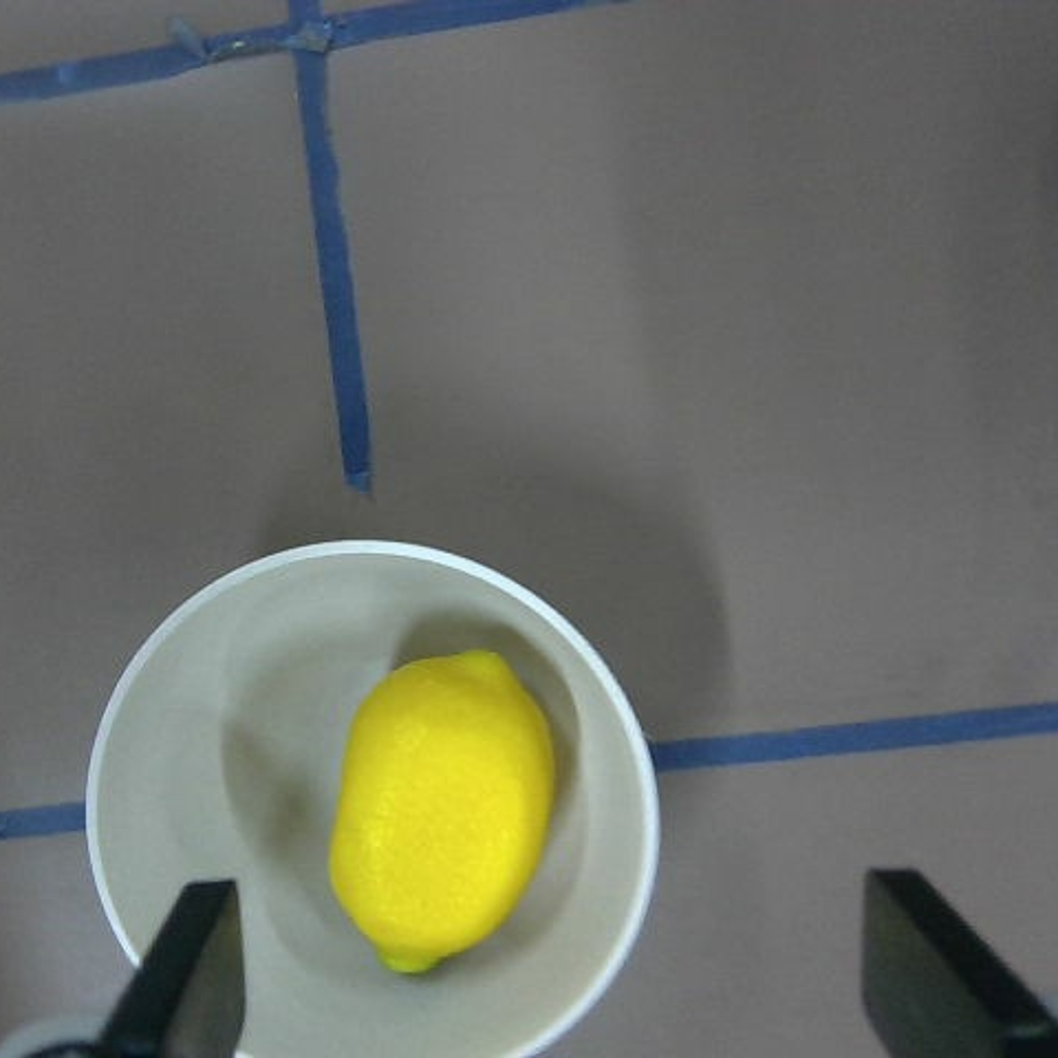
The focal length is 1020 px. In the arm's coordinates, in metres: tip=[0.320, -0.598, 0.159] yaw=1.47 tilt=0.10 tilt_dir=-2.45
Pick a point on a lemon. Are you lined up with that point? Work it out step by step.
Lemon: pixel (448, 759)
Where the gripper would land: (549, 699)
Offset right in the picture: about -0.028 m
Offset up in the picture: about -0.011 m
Picture right, in the arm's axes = (cos(yaw), sin(yaw)) = (cos(1.47), sin(1.47)) = (0.101, 0.995)
Picture up, in the arm's axes = (-sin(yaw), cos(yaw)) = (-0.995, 0.101)
Move = offset right * picture right + offset up * picture up = -0.028 * (0.101, 0.995) + (-0.011) * (-0.995, 0.101) = (0.008, -0.029) m
Goal = tip + move = (0.320, -0.598) + (0.008, -0.029) = (0.328, -0.627) m
Length of the move = sqrt(0.008^2 + (-0.029)^2) = 0.030 m
Lined up (within 0.02 m)? 0.030 >= 0.02, so no
